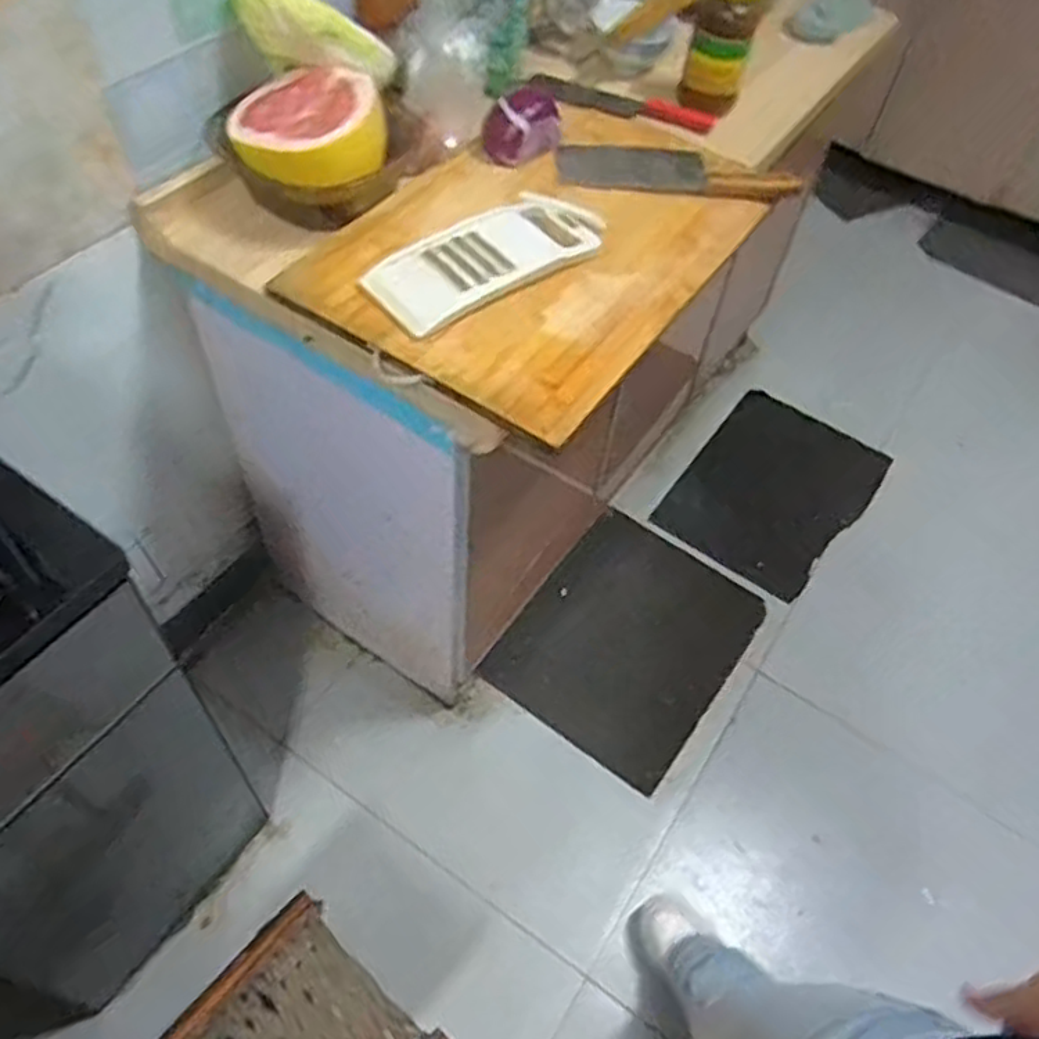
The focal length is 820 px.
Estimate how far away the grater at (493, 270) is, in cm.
88.9
